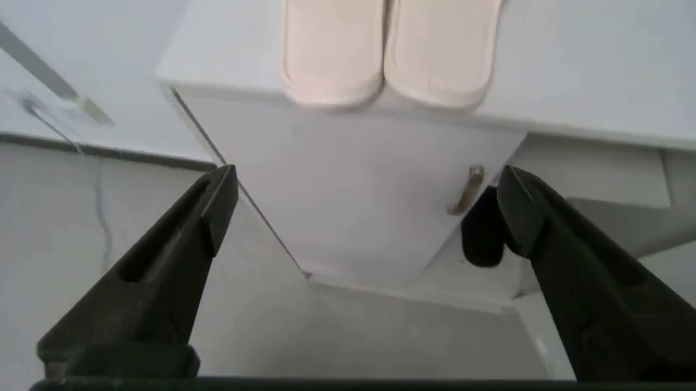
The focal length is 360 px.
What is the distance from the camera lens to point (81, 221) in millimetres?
1069

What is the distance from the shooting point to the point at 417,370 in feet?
2.853

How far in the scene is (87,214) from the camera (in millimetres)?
1072

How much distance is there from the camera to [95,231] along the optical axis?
106.0 cm

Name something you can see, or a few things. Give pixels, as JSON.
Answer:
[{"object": "cream slippers", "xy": [392, 45]}]

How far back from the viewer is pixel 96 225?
3.487 ft

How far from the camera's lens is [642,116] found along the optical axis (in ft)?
0.837
